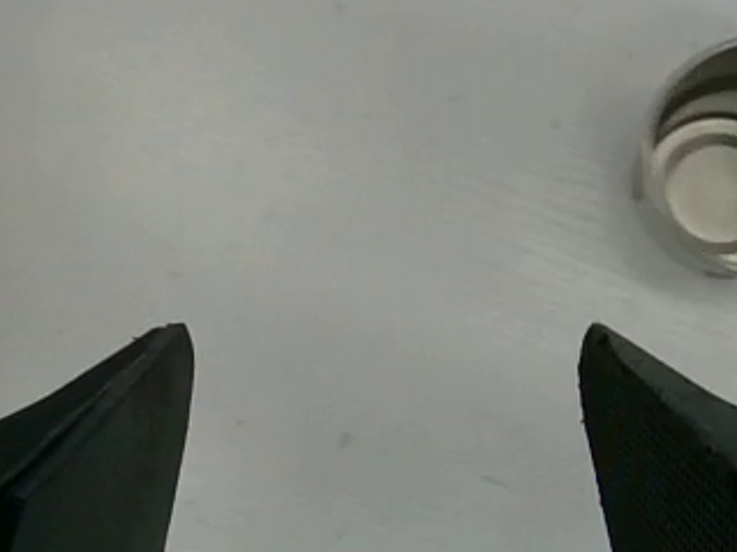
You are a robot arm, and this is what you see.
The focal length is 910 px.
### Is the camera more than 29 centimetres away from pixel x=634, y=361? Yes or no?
No.

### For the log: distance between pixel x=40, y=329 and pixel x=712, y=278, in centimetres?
28.0 centimetres.

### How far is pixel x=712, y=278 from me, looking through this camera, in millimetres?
349 millimetres.

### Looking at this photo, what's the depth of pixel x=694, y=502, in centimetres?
9.2 centimetres.

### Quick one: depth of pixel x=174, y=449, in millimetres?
136 millimetres.

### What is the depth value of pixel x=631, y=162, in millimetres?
356 millimetres.

